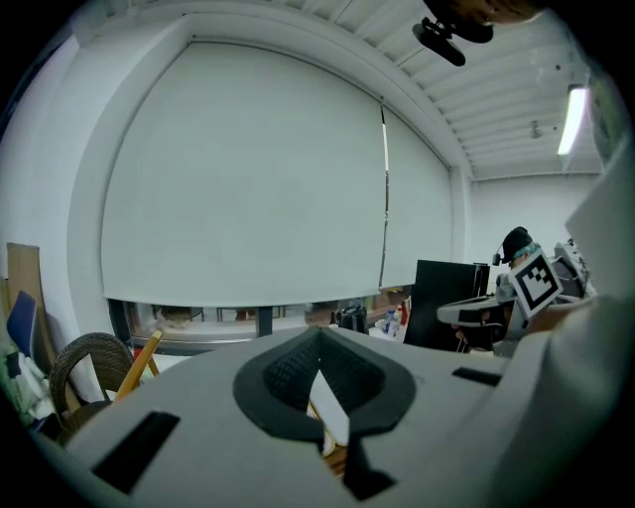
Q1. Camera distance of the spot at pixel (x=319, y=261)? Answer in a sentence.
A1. Along the camera's viewing axis, the spot at pixel (x=319, y=261) is 860 mm out.

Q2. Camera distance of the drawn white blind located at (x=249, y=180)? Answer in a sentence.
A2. Along the camera's viewing axis, the drawn white blind located at (x=249, y=180) is 656 mm out.

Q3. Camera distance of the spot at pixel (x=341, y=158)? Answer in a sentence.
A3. Along the camera's viewing axis, the spot at pixel (x=341, y=158) is 889 mm out.

